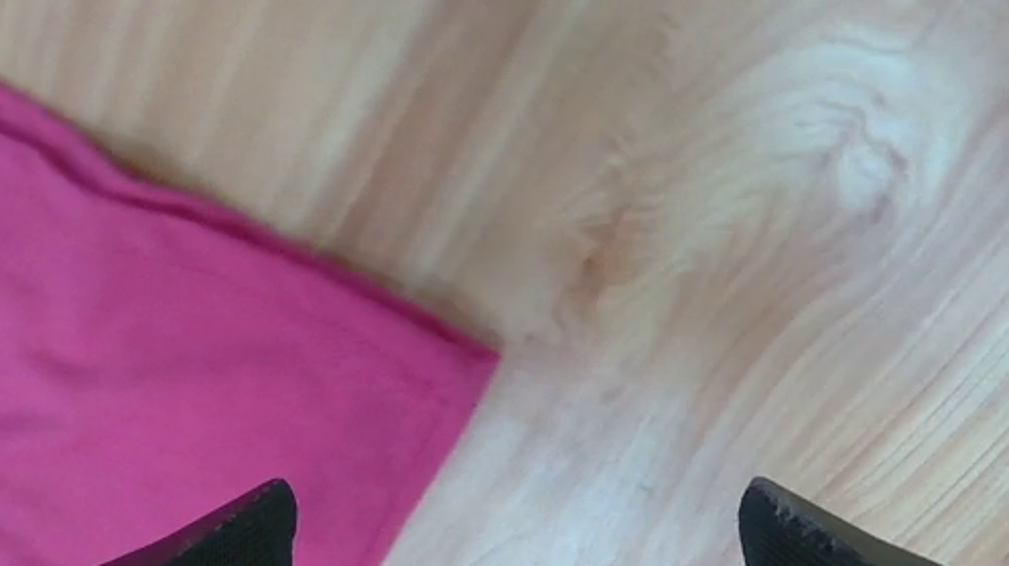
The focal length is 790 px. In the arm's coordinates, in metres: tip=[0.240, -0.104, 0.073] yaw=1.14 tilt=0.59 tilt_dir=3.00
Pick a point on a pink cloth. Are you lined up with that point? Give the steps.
Pink cloth: pixel (116, 356)
Spot straight below the gripper: (560, 419)
Error right in the picture ≈ -0.120 m
Error up in the picture ≈ 0.013 m
Picture right, in the arm's axes = (cos(yaw), sin(yaw)) = (cos(1.14), sin(1.14)) = (0.418, 0.909)
Picture up, in the arm's axes = (-sin(yaw), cos(yaw)) = (-0.909, 0.418)
Move = error right · picture right + error up · picture up = -0.120 · (0.418, 0.909) + 0.013 · (-0.909, 0.418) = (-0.062, -0.104) m
Target = tip + move = (0.240, -0.104) + (-0.062, -0.104) = (0.178, -0.208) m
Length of the move = √((-0.062)² + (-0.104)²) = 0.121 m
Lined up (within 0.02 m)? 0.121 ≥ 0.02, so no
